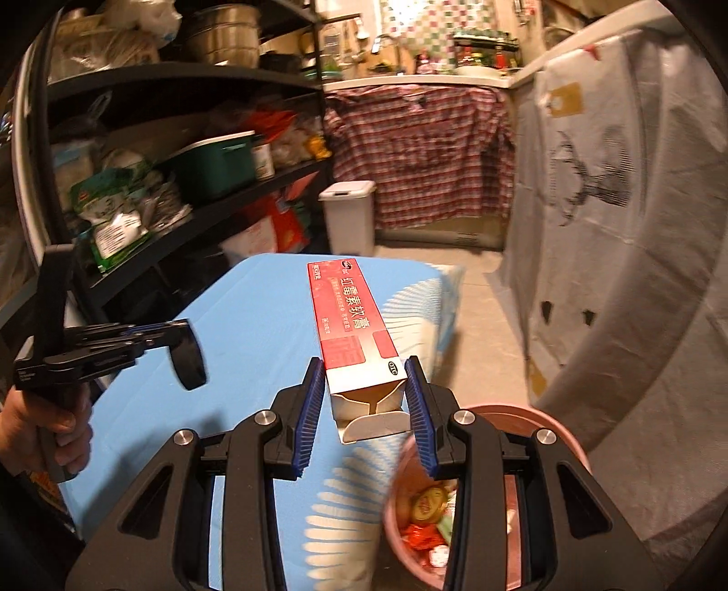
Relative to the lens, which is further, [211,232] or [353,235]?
[353,235]

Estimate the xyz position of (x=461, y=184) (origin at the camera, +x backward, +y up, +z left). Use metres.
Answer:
(-1.097, 0.496, -0.426)

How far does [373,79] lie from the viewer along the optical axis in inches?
36.88

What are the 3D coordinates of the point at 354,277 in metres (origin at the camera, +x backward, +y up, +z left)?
(-0.171, 0.012, 0.006)

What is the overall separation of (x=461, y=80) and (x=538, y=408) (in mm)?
1195

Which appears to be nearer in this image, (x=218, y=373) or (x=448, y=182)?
(x=218, y=373)

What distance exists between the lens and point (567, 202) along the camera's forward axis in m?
0.398

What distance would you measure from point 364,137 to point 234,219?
2.251 feet

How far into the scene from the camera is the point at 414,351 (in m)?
0.365

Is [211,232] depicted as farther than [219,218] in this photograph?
Yes

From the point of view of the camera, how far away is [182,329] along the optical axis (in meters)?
0.233

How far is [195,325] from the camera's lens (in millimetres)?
449

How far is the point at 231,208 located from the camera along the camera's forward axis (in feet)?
2.094

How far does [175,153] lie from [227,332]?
51.1cm

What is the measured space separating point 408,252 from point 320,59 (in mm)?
1042

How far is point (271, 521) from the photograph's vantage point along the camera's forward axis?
4.5 cm

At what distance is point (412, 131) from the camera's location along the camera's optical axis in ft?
3.378

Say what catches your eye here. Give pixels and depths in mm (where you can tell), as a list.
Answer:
- pink bin (564, 437)
- red carton (353, 318): 141 mm
- blue table (255, 318): 457 mm
